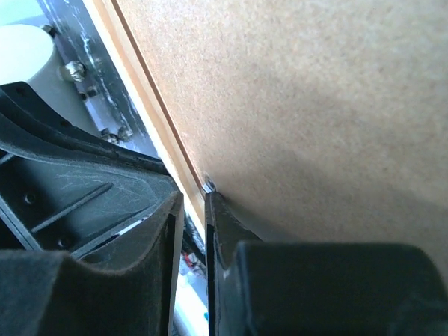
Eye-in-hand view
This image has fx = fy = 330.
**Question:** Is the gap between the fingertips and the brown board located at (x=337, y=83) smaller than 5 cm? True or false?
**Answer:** False

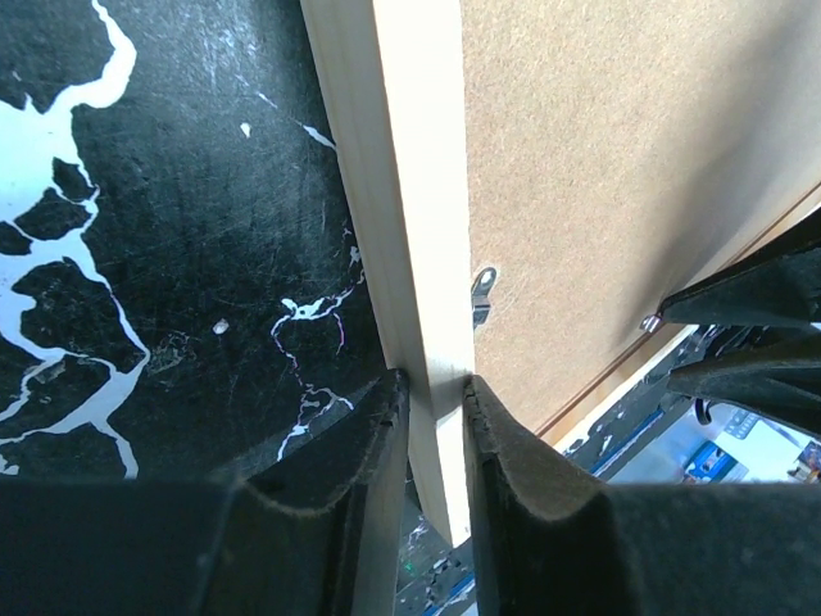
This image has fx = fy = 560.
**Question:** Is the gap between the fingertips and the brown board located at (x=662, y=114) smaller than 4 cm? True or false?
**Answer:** False

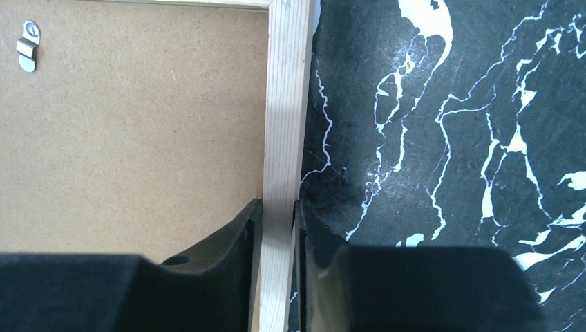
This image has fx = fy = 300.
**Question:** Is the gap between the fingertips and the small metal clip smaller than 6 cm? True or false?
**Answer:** False

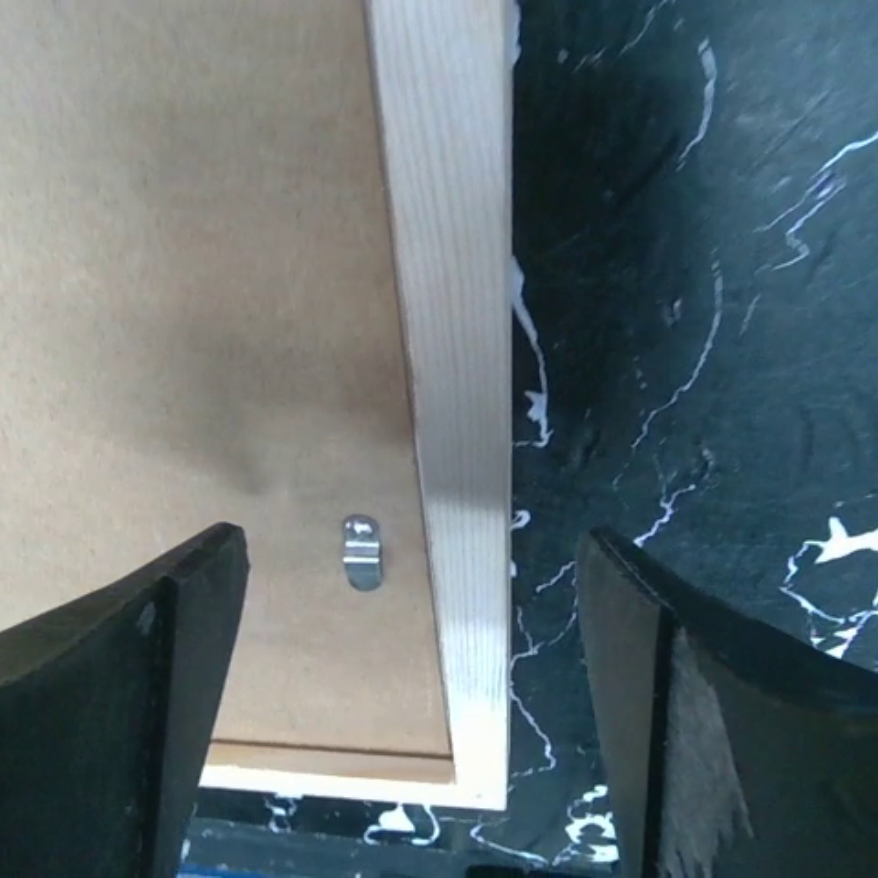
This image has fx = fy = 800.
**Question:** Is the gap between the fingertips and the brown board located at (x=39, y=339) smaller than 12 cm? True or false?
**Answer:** True

